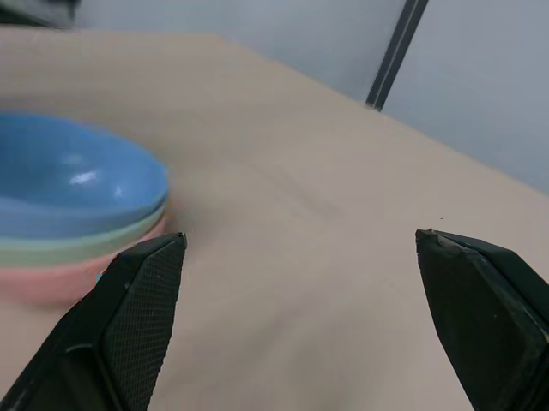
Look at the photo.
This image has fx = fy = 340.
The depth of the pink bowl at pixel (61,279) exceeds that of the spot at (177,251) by 0.10 m.
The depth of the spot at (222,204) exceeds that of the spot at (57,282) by 0.15 m.
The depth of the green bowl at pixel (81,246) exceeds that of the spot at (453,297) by 0.11 m.
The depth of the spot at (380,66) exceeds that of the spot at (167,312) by 0.78 m.
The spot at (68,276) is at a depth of 0.20 m.
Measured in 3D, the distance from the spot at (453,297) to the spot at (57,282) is 0.21 m.
